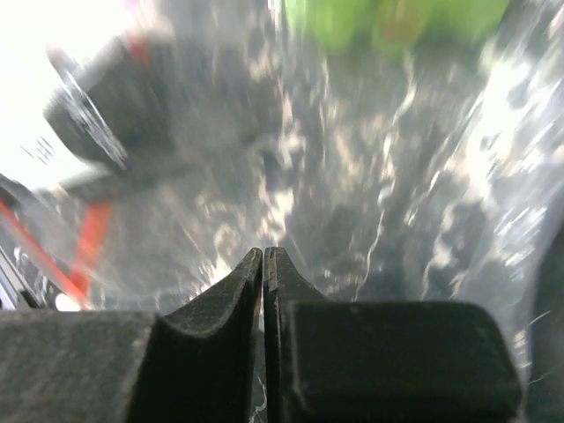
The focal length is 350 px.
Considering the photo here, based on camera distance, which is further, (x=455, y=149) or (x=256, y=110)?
(x=256, y=110)

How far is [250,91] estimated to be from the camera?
209 millimetres

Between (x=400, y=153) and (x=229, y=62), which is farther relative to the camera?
(x=229, y=62)

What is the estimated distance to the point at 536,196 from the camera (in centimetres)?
12.3

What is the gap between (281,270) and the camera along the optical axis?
110 mm

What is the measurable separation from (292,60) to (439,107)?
0.280 feet

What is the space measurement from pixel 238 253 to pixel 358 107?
0.113m

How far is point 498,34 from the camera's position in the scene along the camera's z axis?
0.128 metres

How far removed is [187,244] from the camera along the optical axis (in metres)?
0.247

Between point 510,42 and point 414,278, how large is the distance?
0.098 meters

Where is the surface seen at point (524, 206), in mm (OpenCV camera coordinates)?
(88, -3, 125)

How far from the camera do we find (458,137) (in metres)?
0.138

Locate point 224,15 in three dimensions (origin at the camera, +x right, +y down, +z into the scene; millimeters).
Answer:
(-37, -127, 219)

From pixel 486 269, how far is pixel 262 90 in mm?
148

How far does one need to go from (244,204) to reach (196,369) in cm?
17.0

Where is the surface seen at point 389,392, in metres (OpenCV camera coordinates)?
(0.010, 0.016, 0.031)

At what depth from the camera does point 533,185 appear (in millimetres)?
123

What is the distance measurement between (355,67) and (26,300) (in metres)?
0.560

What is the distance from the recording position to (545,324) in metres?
0.122

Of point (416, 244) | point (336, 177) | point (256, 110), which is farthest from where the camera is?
point (256, 110)

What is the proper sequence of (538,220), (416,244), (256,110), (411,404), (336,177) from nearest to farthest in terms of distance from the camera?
(411,404), (538,220), (416,244), (336,177), (256,110)

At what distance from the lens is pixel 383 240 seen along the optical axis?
15.9cm
